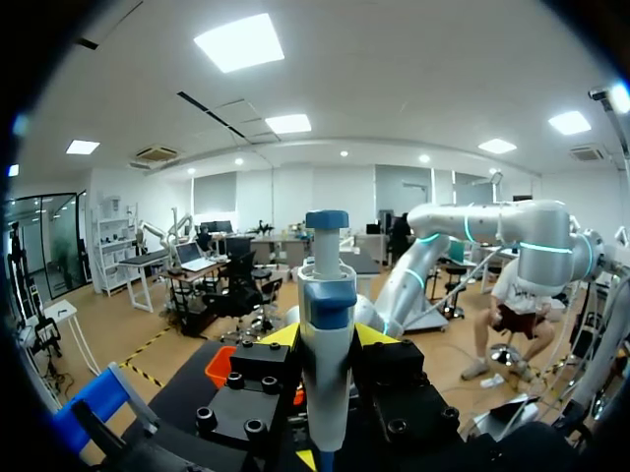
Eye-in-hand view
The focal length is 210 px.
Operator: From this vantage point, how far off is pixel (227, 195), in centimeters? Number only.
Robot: 520.5
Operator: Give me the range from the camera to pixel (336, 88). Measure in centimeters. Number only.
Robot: 180.1
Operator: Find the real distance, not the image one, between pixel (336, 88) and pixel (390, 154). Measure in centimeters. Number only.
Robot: 254.8
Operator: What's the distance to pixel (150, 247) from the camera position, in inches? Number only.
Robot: 146.5
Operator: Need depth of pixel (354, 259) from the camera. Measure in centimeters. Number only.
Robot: 227.3
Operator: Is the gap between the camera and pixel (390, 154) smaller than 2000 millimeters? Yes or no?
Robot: no
